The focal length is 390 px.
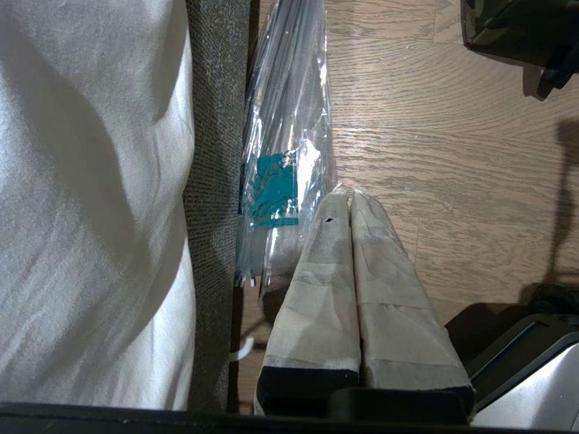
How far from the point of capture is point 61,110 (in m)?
0.160

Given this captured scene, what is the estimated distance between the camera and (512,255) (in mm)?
593

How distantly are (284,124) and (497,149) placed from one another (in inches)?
12.94

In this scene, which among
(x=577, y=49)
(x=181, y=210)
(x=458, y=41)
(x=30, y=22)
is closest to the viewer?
(x=30, y=22)

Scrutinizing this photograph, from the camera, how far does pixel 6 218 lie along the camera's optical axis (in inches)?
5.17

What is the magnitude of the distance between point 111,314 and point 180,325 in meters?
0.080

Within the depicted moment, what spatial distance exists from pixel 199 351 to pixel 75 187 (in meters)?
0.254

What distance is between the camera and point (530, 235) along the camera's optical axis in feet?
1.929

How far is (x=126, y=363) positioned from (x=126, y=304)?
38mm

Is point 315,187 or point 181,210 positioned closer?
point 181,210

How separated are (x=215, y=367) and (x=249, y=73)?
42.1cm

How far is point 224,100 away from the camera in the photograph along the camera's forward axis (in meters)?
0.396

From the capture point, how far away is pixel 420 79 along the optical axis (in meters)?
0.588

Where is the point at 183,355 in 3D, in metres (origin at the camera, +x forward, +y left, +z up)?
(0.280, 0.075, -0.099)

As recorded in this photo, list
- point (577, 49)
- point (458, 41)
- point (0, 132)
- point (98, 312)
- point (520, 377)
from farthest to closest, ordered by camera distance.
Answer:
point (458, 41) > point (577, 49) > point (520, 377) > point (98, 312) > point (0, 132)

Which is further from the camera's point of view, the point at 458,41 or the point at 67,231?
the point at 458,41

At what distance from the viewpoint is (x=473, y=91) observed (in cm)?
58.0

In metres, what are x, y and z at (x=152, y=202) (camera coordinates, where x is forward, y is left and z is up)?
(0.225, 0.077, 0.008)

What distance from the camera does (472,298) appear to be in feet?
1.991

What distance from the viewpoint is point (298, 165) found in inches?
21.10

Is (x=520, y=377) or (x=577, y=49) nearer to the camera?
(x=520, y=377)

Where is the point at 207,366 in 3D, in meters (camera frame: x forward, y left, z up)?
(0.410, 0.085, -0.156)

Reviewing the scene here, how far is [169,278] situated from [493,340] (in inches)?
21.98
